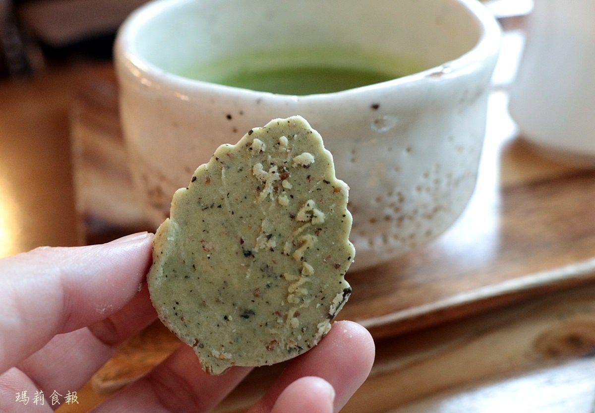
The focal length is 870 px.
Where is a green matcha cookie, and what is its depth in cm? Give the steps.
Location: (256, 250)
Edges: (211, 371), (302, 118)
Size in the image = sqrt((302 - 211)**2 + (371 - 118)**2) = 269 px
Real size ~ 6.2 cm
Distance = focal length * real size / size in the image = 870 * 6.2 / 269 = 20.1 cm
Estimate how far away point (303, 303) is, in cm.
20.2
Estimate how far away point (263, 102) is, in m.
0.223
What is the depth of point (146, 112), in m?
0.243
